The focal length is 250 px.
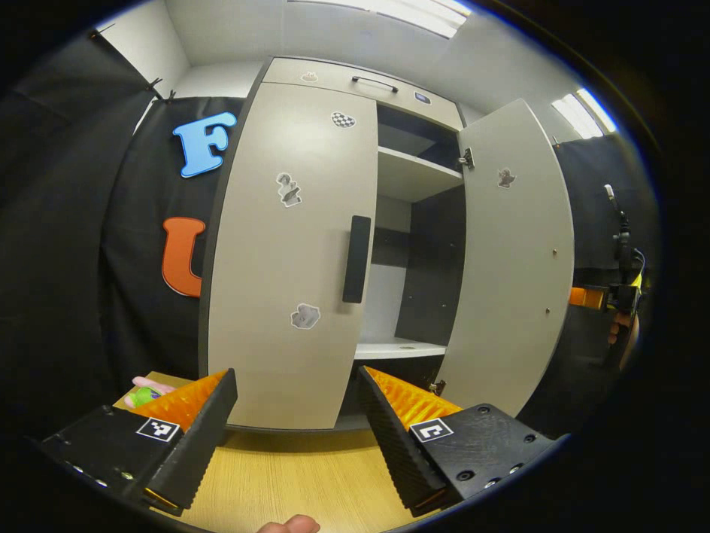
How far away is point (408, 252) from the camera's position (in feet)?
2.292

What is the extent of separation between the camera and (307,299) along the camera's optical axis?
347 millimetres

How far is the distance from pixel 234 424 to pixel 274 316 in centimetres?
27.0

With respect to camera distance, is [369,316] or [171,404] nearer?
[171,404]

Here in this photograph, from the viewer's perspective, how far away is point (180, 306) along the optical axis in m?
0.612

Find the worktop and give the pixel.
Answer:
(291, 483)

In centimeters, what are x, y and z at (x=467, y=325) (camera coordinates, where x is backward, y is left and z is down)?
(-43.4, -23.1, 12.9)

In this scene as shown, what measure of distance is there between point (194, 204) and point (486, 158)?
0.828m

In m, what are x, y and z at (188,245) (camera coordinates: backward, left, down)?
(-0.622, 0.518, -0.081)

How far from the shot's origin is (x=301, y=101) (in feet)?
1.111

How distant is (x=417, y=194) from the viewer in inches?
24.18

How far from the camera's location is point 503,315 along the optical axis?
0.352 meters

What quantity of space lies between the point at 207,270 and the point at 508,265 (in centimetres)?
48.3

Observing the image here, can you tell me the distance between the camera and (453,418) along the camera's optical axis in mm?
74

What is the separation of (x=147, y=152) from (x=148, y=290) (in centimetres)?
58.5

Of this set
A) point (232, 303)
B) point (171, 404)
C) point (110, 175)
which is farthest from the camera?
point (110, 175)

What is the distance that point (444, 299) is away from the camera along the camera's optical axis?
522mm

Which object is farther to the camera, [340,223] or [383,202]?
[383,202]
